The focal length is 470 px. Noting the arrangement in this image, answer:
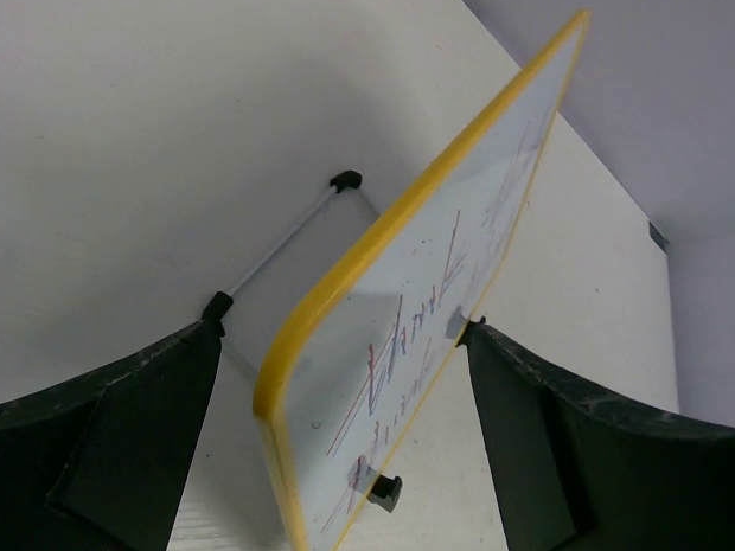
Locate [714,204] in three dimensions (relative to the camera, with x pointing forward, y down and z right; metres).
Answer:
(0.828, -0.125, 0.612)

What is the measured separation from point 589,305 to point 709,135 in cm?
29.7

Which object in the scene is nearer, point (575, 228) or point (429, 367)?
point (429, 367)

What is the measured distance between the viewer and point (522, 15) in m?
0.50

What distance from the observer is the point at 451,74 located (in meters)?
0.45

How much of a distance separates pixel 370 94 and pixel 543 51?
0.17 metres

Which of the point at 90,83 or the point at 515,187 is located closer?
the point at 90,83

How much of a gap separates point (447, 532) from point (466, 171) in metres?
0.31

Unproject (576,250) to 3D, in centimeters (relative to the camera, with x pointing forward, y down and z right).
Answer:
(61.4, -3.2, 27.4)

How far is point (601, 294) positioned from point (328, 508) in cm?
58.1

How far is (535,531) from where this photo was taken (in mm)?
93

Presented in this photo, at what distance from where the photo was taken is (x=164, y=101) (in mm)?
242

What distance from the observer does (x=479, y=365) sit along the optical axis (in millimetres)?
135

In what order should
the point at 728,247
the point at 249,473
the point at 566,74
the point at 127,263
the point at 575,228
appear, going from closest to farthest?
the point at 127,263, the point at 249,473, the point at 566,74, the point at 575,228, the point at 728,247

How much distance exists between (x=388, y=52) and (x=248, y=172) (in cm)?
18.7

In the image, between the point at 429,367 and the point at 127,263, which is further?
the point at 429,367

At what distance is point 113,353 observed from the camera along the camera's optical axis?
209 mm

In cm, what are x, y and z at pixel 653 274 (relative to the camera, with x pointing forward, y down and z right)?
(86.2, -0.2, 52.8)

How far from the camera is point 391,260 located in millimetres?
133

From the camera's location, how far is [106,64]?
0.735 feet

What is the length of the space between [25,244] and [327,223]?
0.17 m

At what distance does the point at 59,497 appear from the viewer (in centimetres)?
7.2

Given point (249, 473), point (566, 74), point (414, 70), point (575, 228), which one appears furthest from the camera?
point (575, 228)
